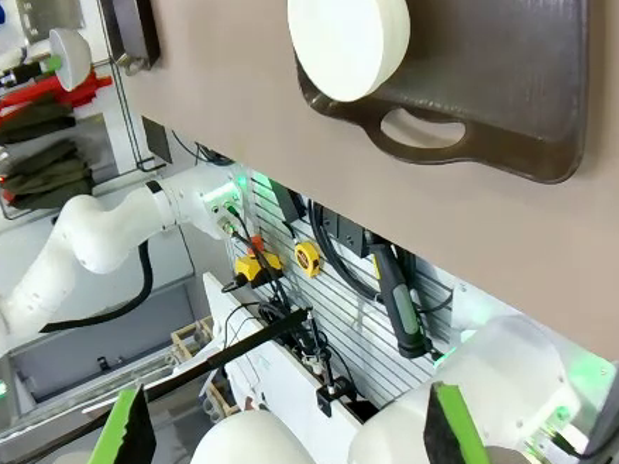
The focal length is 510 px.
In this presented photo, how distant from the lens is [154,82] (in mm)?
961

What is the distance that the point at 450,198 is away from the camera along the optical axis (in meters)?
0.402

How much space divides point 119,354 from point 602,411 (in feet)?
15.976

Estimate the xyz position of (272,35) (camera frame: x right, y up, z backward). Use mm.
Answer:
(-38, 215, -531)

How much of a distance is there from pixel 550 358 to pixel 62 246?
904 mm

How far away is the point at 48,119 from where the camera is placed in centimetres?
362.9

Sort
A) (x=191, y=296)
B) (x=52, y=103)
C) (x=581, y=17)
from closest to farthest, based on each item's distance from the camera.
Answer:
(x=581, y=17)
(x=52, y=103)
(x=191, y=296)

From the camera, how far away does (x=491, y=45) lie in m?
0.308

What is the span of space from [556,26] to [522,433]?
16.08 inches

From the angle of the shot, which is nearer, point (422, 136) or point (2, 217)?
point (422, 136)

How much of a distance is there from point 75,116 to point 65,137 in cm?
19.8

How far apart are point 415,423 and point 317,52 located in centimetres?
34.9

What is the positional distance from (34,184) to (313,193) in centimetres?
397.4

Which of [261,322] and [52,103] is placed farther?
[52,103]

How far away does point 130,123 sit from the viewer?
4.193 m

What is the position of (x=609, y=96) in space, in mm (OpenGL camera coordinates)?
(172, 79, -251)

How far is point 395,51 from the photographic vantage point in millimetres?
328

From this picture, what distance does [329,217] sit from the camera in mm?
846

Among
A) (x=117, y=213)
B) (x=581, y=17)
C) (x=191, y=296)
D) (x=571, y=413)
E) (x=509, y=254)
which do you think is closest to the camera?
(x=581, y=17)

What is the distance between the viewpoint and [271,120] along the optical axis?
606 millimetres

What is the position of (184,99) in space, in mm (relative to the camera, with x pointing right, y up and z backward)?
(-213, 229, -842)

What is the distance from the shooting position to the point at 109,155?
421.4 centimetres

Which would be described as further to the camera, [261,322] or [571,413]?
[261,322]
